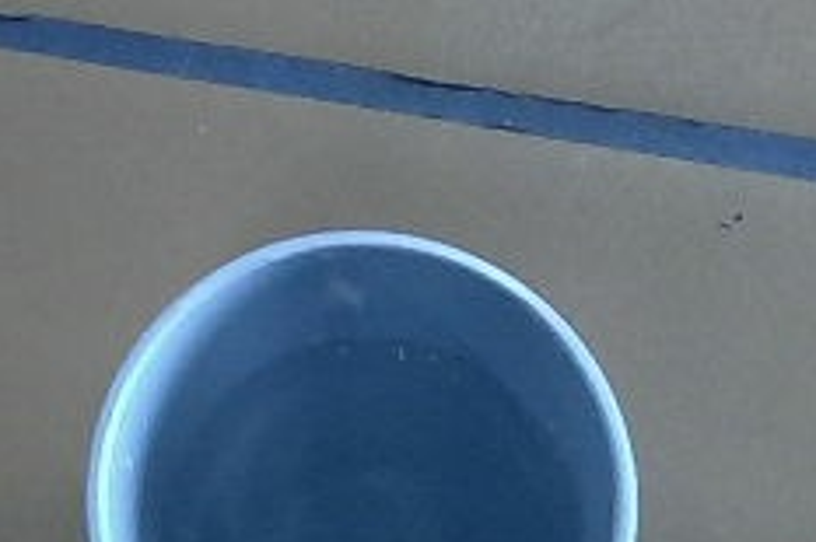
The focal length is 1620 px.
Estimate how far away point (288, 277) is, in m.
0.250
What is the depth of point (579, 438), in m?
0.245
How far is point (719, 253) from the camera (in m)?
0.347
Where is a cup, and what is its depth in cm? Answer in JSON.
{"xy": [362, 477], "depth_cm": 32.0}
